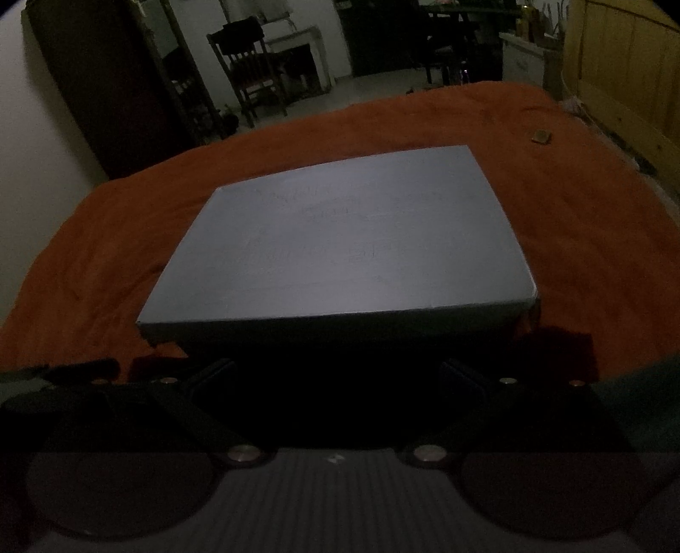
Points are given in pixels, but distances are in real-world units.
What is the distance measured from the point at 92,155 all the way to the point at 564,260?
2305 millimetres

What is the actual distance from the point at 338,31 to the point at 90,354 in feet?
12.270

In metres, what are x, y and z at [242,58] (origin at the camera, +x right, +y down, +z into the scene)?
(-0.959, -2.207, 2.258)

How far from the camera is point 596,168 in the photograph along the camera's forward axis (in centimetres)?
49.6

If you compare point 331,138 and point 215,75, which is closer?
point 331,138

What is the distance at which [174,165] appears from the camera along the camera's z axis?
36.87 inches

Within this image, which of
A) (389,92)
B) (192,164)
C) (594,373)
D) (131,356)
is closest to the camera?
(594,373)

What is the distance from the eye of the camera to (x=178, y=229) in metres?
0.655

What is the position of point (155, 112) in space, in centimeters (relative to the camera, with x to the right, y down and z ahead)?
(-106.5, -102.2, 134.1)

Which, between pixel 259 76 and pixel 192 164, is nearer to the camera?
pixel 192 164

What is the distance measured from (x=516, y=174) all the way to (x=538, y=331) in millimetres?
350

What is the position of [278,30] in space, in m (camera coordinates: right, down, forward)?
(-0.747, -2.984, 2.625)

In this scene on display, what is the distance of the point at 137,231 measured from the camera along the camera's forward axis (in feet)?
2.322

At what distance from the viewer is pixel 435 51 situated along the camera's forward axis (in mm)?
1462

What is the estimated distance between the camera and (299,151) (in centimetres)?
75.0

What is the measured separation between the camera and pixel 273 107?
290.4cm

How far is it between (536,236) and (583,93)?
74.4 cm

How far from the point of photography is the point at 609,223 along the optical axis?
408 millimetres

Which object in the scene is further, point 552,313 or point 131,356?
point 131,356

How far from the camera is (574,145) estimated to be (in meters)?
0.557

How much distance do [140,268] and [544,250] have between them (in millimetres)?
775

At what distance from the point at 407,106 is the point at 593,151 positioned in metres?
0.540

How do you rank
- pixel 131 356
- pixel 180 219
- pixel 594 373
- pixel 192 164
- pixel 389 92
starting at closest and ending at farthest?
1. pixel 594 373
2. pixel 131 356
3. pixel 180 219
4. pixel 192 164
5. pixel 389 92
